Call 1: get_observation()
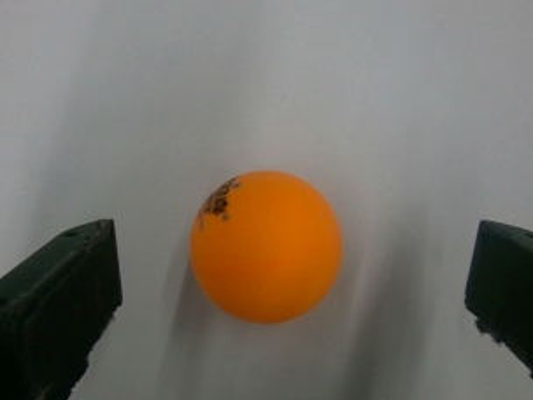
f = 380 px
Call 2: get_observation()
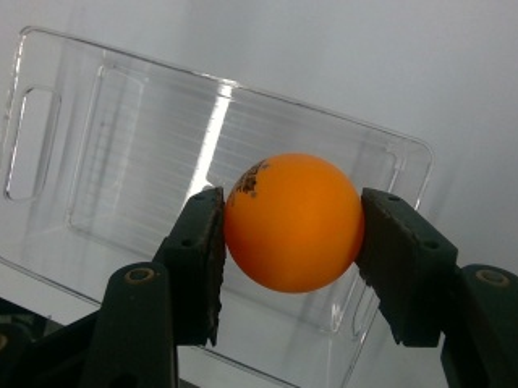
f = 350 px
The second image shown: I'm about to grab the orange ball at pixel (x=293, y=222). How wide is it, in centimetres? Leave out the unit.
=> 3.3
